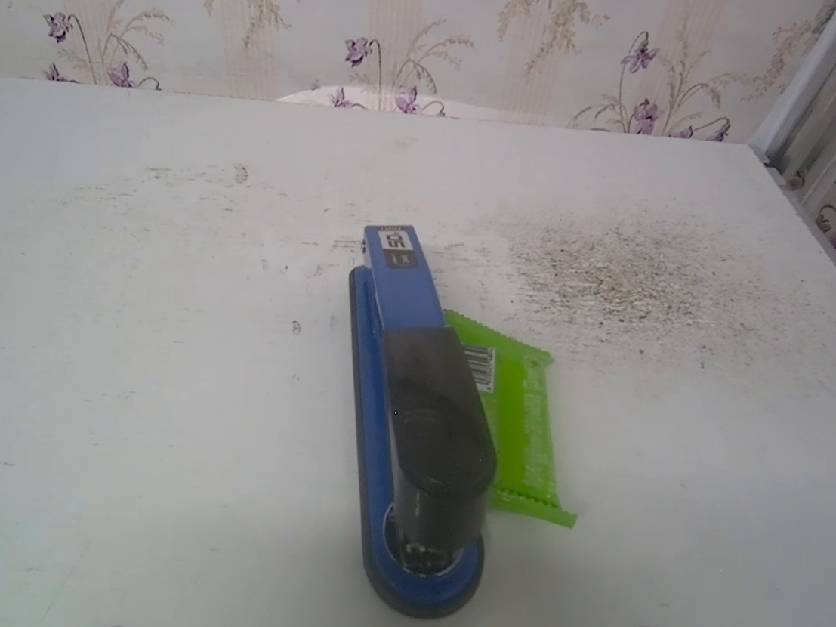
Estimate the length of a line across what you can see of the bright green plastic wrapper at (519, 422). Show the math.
Real size ≈ 8.0 cm
Edges: (498, 332), (543, 519)
Size in pixels = √((543 − 498)² + (519 − 332)²) = 192 px
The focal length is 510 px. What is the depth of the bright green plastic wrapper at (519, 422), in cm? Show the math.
Depth = focal length × real size / size in pixels = 510 × 8.0 / 192 = 21.2 cm
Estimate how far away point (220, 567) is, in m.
0.175
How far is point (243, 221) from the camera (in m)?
0.291
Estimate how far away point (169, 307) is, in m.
0.248
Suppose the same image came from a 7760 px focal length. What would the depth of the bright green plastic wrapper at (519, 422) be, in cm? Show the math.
Depth = focal length × real size / size in pixels = 7760 × 8.0 / 192 = 323.3 cm
